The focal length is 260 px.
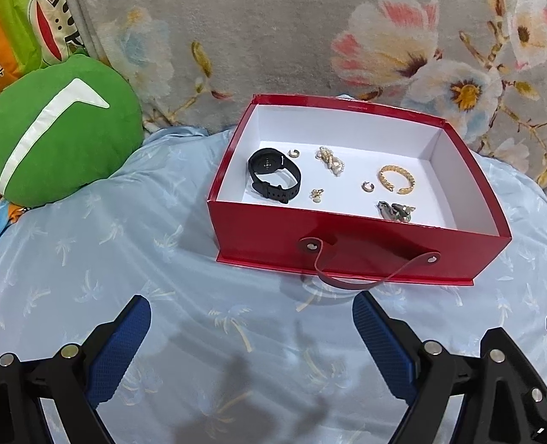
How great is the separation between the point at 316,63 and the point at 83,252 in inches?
17.59

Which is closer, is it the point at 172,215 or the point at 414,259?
the point at 414,259

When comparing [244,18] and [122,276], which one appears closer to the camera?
[122,276]

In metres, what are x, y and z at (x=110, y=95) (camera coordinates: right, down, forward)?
(-0.306, -0.245, 0.387)

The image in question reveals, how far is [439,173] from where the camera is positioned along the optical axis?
0.374 m

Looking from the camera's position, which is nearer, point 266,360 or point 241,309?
point 266,360

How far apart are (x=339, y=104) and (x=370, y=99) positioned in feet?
0.277

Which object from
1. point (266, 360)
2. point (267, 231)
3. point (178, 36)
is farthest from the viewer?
point (178, 36)

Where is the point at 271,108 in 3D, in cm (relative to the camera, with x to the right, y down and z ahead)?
(0.0, -17.9, 38.8)

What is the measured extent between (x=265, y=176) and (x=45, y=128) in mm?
398

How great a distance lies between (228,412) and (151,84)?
526 millimetres

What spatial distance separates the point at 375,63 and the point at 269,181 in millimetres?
263

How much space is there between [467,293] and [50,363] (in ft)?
1.211

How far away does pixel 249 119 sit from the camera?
352mm

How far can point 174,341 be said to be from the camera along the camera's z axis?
0.687 feet

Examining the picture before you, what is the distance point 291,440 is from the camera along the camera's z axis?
15.2 centimetres

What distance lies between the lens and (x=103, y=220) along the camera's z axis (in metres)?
0.317

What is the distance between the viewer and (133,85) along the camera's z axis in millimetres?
423

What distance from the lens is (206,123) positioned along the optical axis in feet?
1.572

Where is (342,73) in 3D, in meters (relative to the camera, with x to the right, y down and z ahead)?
(0.120, -0.243, 0.373)

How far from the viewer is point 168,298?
0.242 meters

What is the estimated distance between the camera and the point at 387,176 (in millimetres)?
378

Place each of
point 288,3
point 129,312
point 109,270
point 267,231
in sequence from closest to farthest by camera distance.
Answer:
point 129,312 < point 267,231 < point 109,270 < point 288,3
